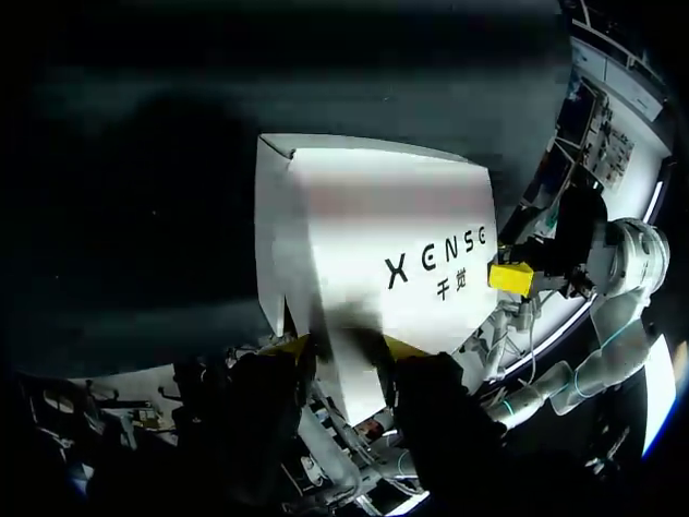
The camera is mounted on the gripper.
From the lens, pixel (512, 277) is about 15.0cm away.
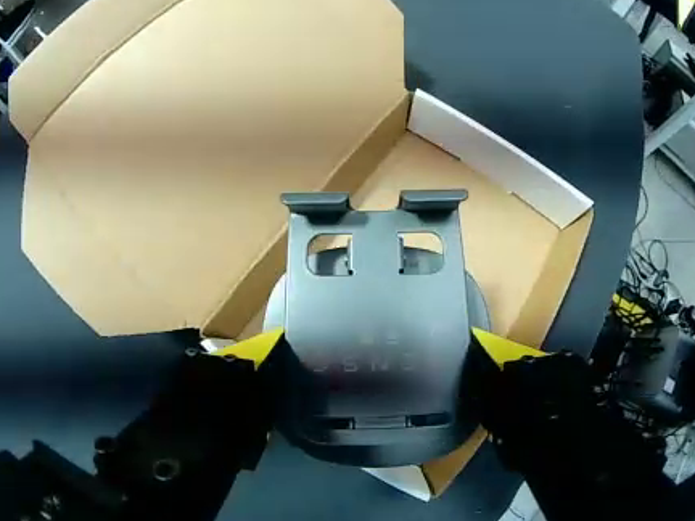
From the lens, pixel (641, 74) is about 25.7cm away.
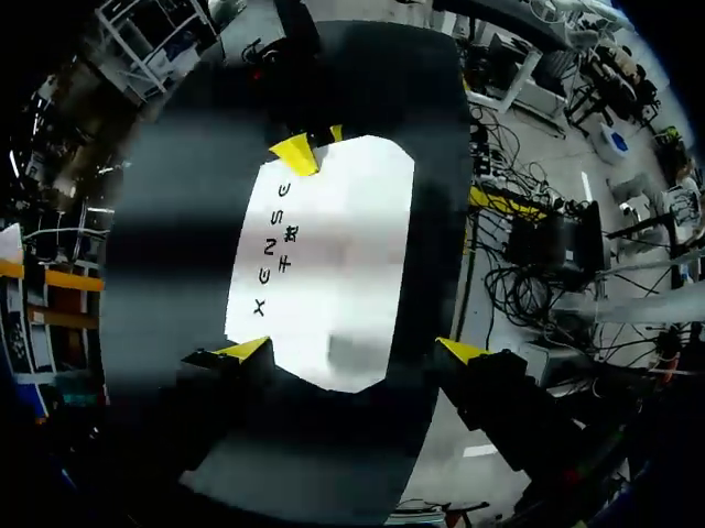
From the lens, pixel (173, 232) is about 27.5cm away.
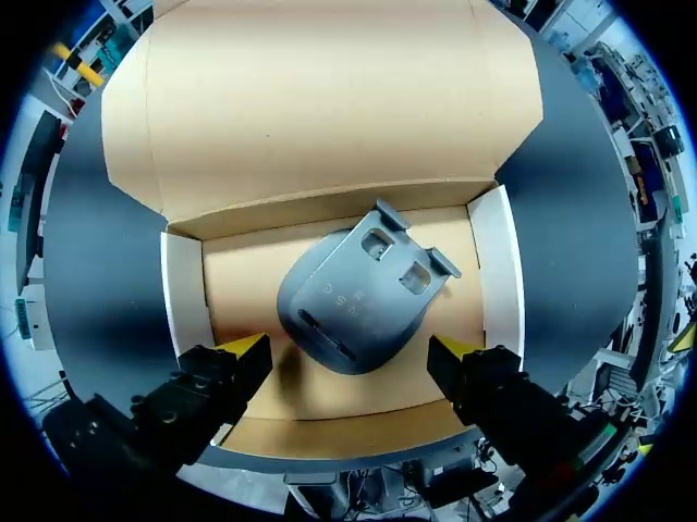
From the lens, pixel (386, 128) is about 8.7cm away.
